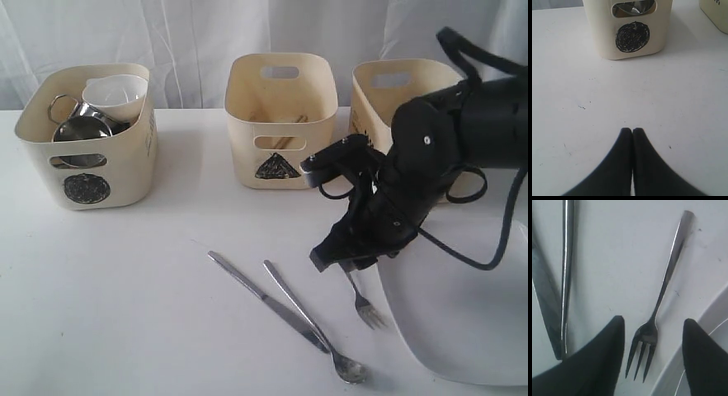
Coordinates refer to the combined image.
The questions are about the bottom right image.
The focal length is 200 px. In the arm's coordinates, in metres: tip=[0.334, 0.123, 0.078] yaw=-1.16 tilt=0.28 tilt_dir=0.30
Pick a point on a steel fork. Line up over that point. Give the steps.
Steel fork: at (662, 296)
Spot straight below the gripper: (651, 317)
Gap right in the image ~ 0.010 m
Gap up in the image ~ 0.018 m
Image right, in the arm's axes = (cos(yaw), sin(yaw)) = (cos(-1.16), sin(-1.16)) = (0.399, -0.917)
Image up, in the arm's axes = (-sin(yaw), cos(yaw)) = (0.917, 0.399)
Move = gap right * image right + gap up * image up = 0.010 * (0.399, -0.917) + 0.018 * (0.917, 0.399) = (0.020, -0.002) m
Target = tip + move = (0.334, 0.123) + (0.020, -0.002) = (0.354, 0.121) m
Length of the move = sqrt(0.020**2 + (-0.002)**2) = 0.02010 m
Lined up already (within 0.02 m)? 0.02010 >= 0.02, so no
